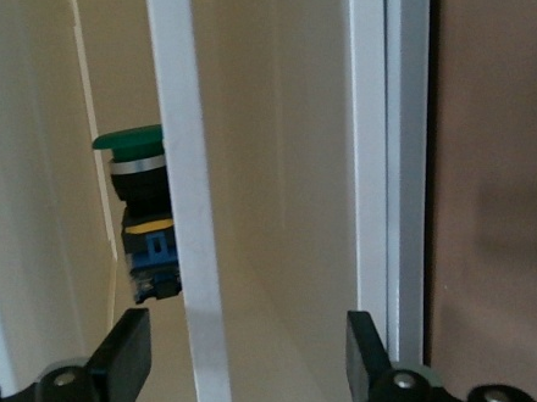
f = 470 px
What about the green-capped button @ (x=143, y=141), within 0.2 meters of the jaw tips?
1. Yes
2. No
1.
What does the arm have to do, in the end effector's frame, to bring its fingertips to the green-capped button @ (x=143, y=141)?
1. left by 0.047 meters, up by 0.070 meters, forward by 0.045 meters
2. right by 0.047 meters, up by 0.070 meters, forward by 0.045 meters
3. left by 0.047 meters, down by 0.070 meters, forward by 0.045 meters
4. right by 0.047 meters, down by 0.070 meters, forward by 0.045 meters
1.
